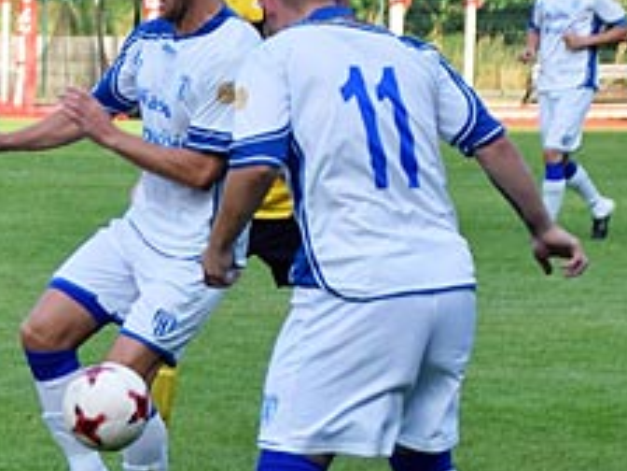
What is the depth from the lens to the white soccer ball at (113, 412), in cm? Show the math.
Edges: (62, 406), (153, 406)
Actual size parallel to the image plane ≈ 26.4 cm
Size in pixels = 153 - 62 = 91 px
Focal length ≈ 5470 px
Distance = focal length · actual size / size in pixels = 5470 · 26.4 / 91 = 1586.9 cm
